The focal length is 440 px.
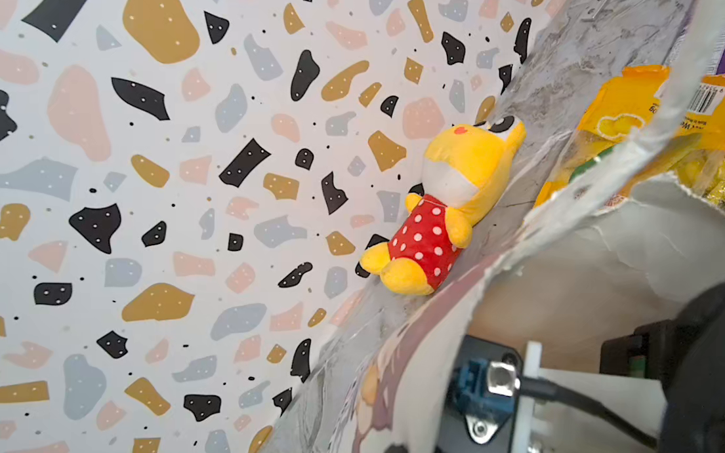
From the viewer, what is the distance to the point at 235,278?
511 mm

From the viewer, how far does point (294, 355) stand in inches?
22.34

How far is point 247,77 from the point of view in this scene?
18.30 inches

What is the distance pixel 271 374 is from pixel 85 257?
0.232 metres

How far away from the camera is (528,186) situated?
0.445m

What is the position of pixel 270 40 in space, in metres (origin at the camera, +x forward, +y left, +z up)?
(0.465, 0.091, 0.178)

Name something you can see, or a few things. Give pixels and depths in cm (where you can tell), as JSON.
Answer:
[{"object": "back wall", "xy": [140, 84], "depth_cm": 43.0}, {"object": "paper bag", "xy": [616, 274]}]

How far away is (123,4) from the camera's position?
1.346 ft

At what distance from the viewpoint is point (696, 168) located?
0.891ft

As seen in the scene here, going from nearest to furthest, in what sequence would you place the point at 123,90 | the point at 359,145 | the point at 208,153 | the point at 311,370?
the point at 123,90
the point at 208,153
the point at 359,145
the point at 311,370

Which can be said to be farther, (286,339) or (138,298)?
(286,339)

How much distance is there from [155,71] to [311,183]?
0.180 meters

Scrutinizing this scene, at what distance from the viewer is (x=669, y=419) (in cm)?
6.1

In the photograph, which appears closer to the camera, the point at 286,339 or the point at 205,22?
the point at 205,22

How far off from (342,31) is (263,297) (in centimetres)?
29.6

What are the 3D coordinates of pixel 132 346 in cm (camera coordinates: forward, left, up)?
(48.3, 23.0, -11.4)

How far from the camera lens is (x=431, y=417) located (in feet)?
0.257

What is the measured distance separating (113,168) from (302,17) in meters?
0.228
